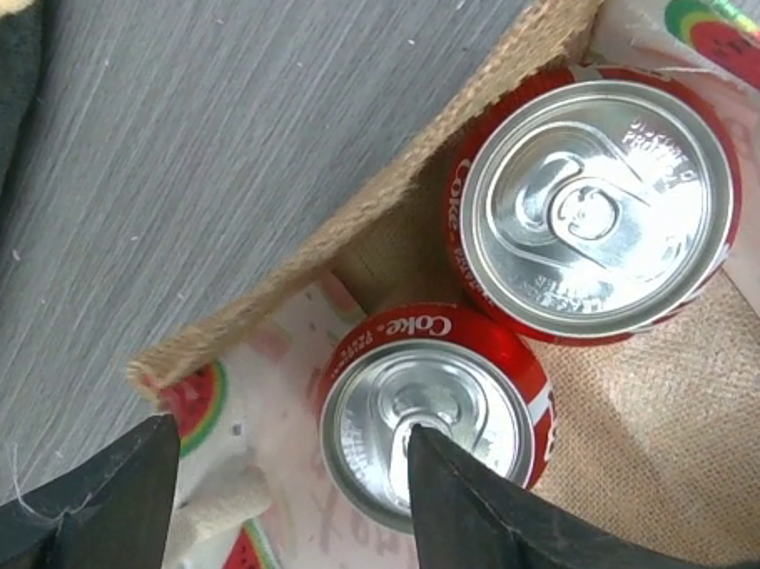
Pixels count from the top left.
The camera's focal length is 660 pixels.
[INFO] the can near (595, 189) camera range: 136 mm
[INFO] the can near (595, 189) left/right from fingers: Right: 64 mm
